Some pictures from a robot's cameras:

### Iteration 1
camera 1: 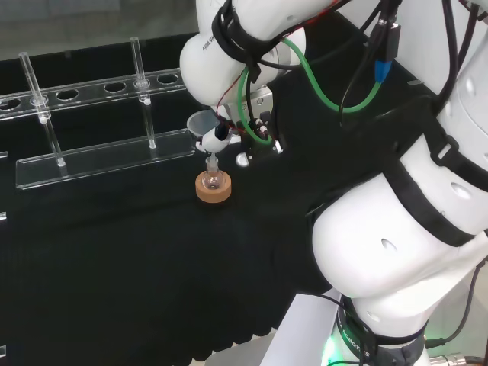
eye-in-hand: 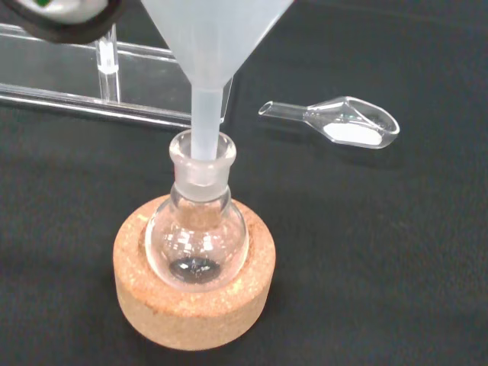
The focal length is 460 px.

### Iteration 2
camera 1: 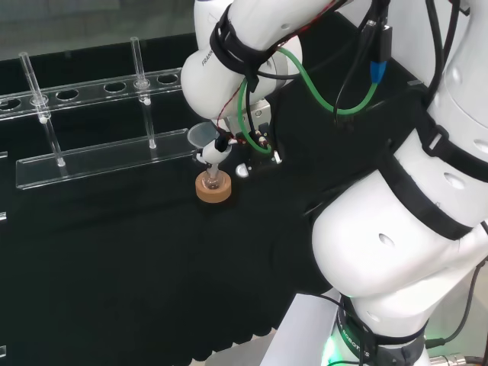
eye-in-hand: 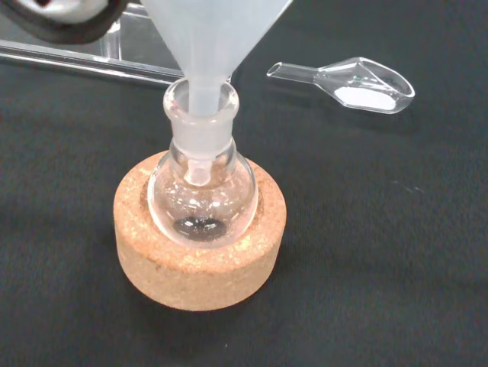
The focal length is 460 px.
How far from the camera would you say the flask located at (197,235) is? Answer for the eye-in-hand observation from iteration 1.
20.4 centimetres

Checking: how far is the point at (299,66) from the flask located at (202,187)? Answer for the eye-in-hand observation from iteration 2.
18.0 centimetres

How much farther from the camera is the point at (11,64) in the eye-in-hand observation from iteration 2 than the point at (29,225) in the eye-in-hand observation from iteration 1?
6.1 centimetres

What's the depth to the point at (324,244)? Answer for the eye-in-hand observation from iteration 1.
27.9 centimetres

